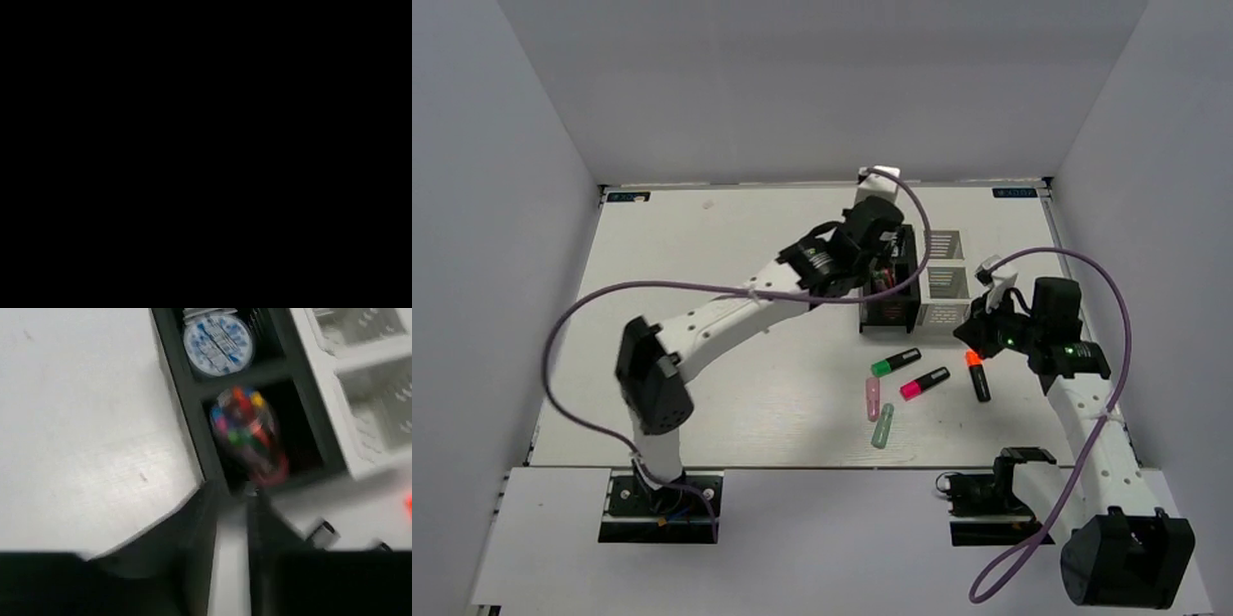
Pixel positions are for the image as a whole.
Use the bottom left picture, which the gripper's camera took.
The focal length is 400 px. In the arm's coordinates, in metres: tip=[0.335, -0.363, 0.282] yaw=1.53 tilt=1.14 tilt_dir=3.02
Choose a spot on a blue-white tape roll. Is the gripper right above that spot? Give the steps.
Blue-white tape roll: at (220, 343)
Spot straight below the gripper: (197, 523)
Offset right in the picture ~ 0.010 m
Offset up in the picture ~ 0.152 m
Picture right, in the arm's axes = (cos(yaw), sin(yaw)) = (cos(1.53), sin(1.53)) = (0.041, 0.999)
Picture up, in the arm's axes = (-sin(yaw), cos(yaw)) = (-0.999, 0.041)
Move = offset right * picture right + offset up * picture up = 0.010 * (0.041, 0.999) + 0.152 * (-0.999, 0.041) = (-0.151, 0.016) m
Goal = tip + move = (0.335, -0.363) + (-0.151, 0.016) = (0.184, -0.347) m
Distance to move = sqrt((-0.151)**2 + 0.016**2) = 0.152 m
Lined up (within 0.02 m)? 0.152 >= 0.02, so no
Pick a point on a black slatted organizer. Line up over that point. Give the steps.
Black slatted organizer: at (173, 370)
Spot straight below the gripper: (197, 523)
Offset right in the picture ~ -0.028 m
Offset up in the picture ~ 0.108 m
Picture right, in the arm's axes = (cos(yaw), sin(yaw)) = (cos(1.53), sin(1.53)) = (0.041, 0.999)
Picture up, in the arm's axes = (-sin(yaw), cos(yaw)) = (-0.999, 0.041)
Move = offset right * picture right + offset up * picture up = -0.028 * (0.041, 0.999) + 0.108 * (-0.999, 0.041) = (-0.109, -0.024) m
Goal = tip + move = (0.335, -0.363) + (-0.109, -0.024) = (0.226, -0.387) m
Distance to move = sqrt((-0.109)**2 + (-0.024)**2) = 0.112 m
Lined up to begin with (within 0.02 m)? 0.112 >= 0.02, so no
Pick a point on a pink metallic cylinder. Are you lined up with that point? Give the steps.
Pink metallic cylinder: at (251, 434)
Spot straight below the gripper: (197, 523)
Offset right in the picture ~ 0.028 m
Offset up in the picture ~ 0.054 m
Picture right, in the arm's axes = (cos(yaw), sin(yaw)) = (cos(1.53), sin(1.53)) = (0.041, 0.999)
Picture up, in the arm's axes = (-sin(yaw), cos(yaw)) = (-0.999, 0.041)
Move = offset right * picture right + offset up * picture up = 0.028 * (0.041, 0.999) + 0.054 * (-0.999, 0.041) = (-0.053, 0.030) m
Goal = tip + move = (0.335, -0.363) + (-0.053, 0.030) = (0.282, -0.333) m
Distance to move = sqrt((-0.053)**2 + 0.030**2) = 0.061 m
Lined up (within 0.02 m)? 0.061 >= 0.02, so no
